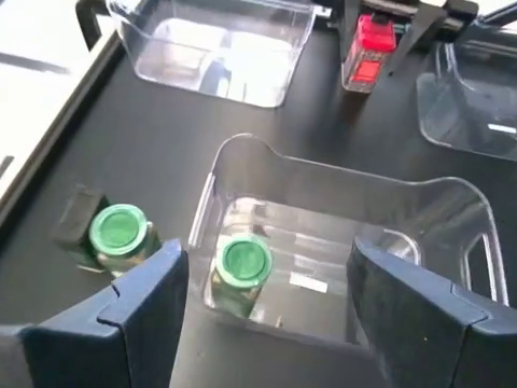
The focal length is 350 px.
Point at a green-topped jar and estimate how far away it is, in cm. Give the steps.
Position in the image: (125, 240)
Edge pixels: (96, 252), (147, 220)
Size in pixels = sqrt((147 - 96)^2 + (252 - 220)^2) = 60 px
Physical size ≈ 4.7 cm
Distance = focal length * physical size / size in pixels = 350 * 4.7 / 60 = 27.4 cm
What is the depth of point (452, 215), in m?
0.34
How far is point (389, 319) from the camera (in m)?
0.08
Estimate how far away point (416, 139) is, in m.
0.48
